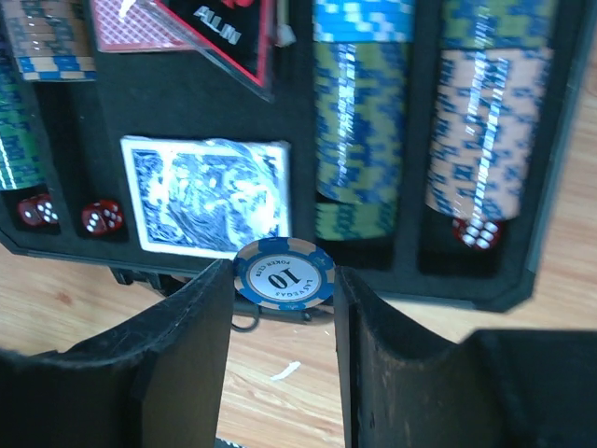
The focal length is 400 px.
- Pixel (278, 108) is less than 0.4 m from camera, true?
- yes
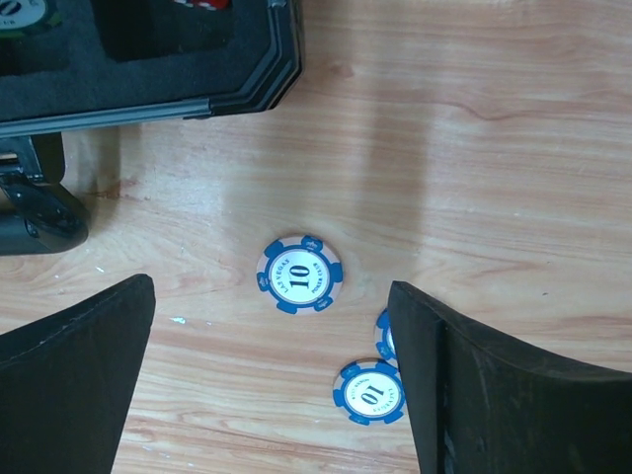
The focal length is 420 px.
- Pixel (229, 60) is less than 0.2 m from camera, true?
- yes
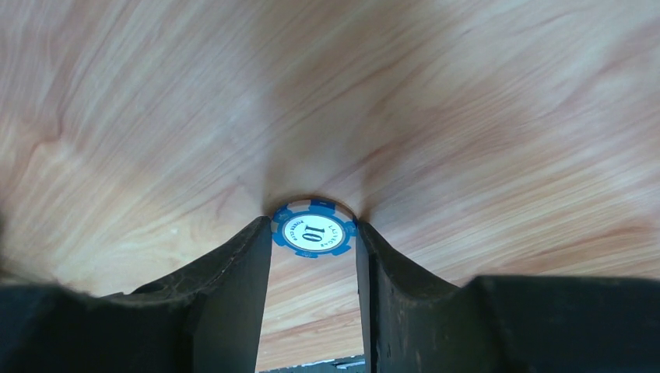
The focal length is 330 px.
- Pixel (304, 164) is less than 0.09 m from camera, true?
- no
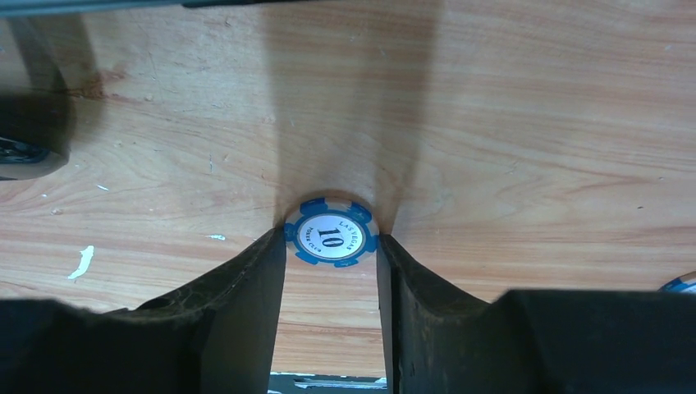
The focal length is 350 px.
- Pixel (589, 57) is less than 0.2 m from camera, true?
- yes
